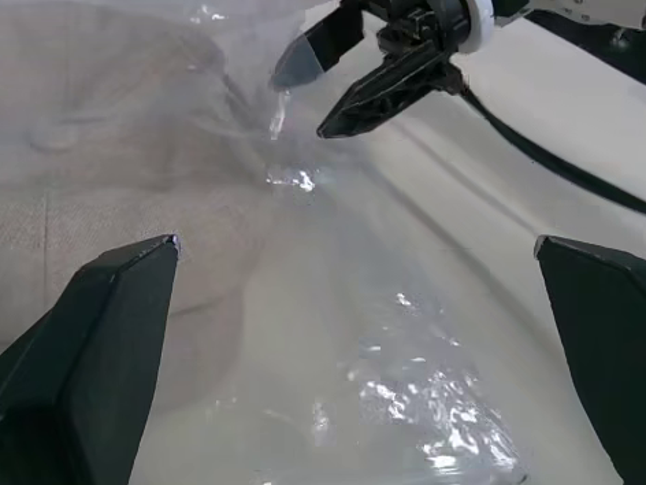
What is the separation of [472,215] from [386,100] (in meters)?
0.121

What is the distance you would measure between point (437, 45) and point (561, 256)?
0.653 ft

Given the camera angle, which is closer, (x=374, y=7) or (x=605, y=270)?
(x=605, y=270)

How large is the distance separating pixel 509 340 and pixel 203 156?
18.9cm

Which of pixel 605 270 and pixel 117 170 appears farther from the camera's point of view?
pixel 117 170

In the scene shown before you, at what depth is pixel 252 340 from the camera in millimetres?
238

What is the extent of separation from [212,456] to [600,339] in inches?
6.27

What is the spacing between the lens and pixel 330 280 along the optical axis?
27.6 cm

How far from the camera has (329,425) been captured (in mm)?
225

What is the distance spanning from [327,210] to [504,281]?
0.370 ft

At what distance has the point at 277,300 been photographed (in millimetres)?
256

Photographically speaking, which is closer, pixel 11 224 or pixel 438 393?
pixel 11 224

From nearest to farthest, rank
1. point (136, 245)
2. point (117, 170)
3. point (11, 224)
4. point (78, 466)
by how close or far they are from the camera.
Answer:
point (78, 466)
point (136, 245)
point (11, 224)
point (117, 170)

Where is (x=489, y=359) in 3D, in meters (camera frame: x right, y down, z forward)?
(0.084, 0.059, 0.274)

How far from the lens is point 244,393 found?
0.222m

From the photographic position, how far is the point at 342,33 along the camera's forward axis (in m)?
0.311

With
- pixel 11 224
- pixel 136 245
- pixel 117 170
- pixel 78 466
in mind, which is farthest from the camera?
pixel 117 170

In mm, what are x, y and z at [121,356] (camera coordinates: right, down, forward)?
(-28, 16, 73)

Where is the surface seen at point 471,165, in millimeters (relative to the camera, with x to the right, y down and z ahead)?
(108, -57, 394)

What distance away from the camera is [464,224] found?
0.346 metres

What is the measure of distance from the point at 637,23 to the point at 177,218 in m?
0.248

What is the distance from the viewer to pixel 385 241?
310 mm

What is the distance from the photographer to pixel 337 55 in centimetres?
31.5
